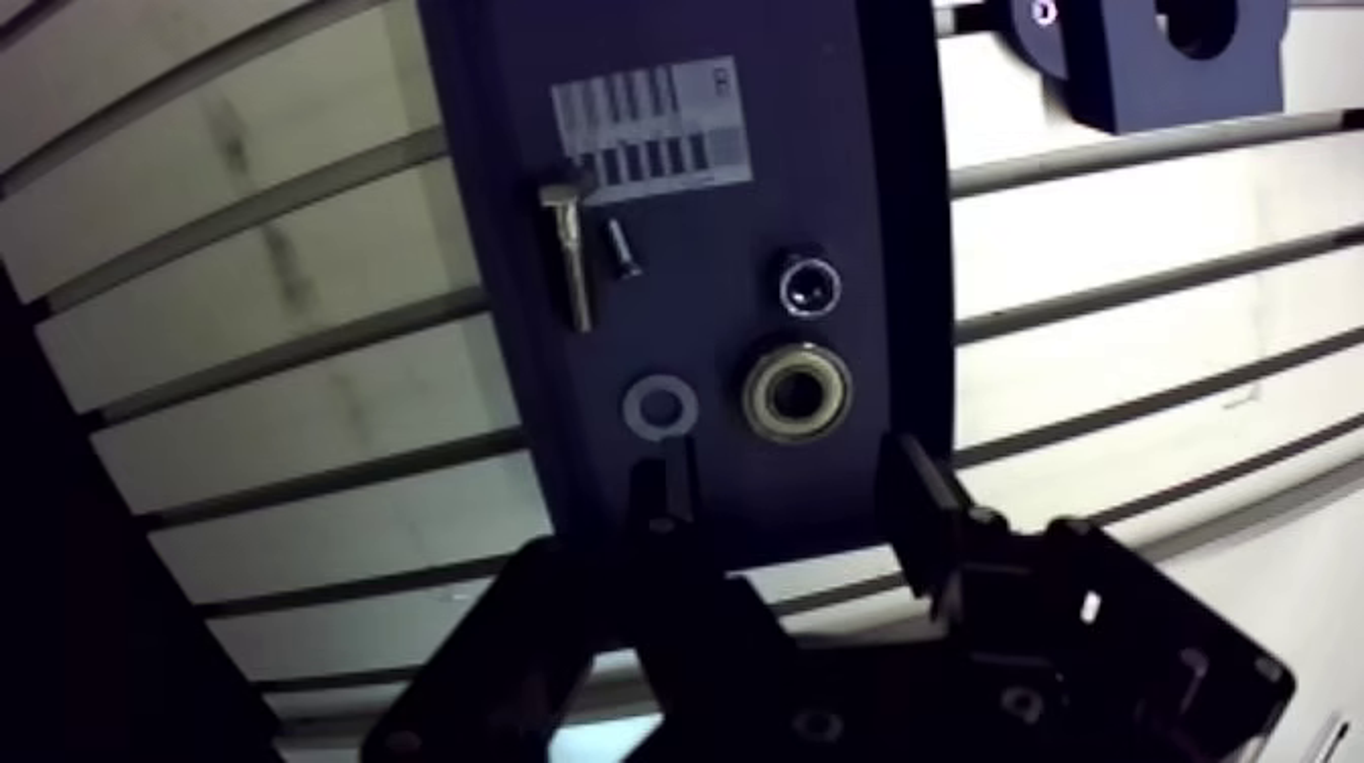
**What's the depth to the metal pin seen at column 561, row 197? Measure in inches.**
7.7 in

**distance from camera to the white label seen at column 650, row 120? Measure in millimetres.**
204 mm

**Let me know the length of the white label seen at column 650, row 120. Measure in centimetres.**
5.0 cm

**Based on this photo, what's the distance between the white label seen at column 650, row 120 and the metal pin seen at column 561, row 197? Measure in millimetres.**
34 mm

